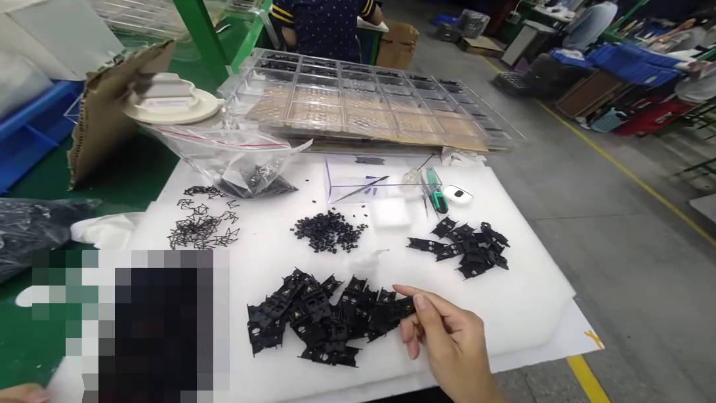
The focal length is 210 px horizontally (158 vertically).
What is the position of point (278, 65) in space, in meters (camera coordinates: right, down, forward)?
(-0.172, -0.399, 0.487)

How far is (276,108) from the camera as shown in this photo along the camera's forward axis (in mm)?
363

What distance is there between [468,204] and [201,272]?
38.4cm

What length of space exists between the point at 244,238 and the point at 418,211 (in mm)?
256

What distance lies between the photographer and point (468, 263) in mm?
283

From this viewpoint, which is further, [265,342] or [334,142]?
[334,142]

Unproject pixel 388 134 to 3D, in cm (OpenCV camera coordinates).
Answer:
(5.4, -15.3, 36.6)

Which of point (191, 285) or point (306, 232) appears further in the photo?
point (306, 232)

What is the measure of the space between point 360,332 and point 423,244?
0.160m

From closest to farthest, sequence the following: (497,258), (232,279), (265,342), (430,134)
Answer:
1. (265,342)
2. (232,279)
3. (497,258)
4. (430,134)

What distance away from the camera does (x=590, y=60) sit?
192.9cm

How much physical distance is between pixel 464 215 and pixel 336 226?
21.6 cm

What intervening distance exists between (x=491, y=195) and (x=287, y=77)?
0.527 m

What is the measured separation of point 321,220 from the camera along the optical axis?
0.986ft

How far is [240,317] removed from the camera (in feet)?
0.762

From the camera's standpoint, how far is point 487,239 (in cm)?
30.5

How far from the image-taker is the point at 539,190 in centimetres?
147.4

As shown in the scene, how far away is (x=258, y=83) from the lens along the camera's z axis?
42.9cm

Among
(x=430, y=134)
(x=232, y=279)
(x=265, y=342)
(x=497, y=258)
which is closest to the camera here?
(x=265, y=342)

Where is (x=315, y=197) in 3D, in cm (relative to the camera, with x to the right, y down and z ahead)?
(-6.5, -0.8, 33.2)

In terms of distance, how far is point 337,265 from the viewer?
0.882 ft

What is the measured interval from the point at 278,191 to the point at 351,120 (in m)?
0.207

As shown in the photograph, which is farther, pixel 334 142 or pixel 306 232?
pixel 334 142
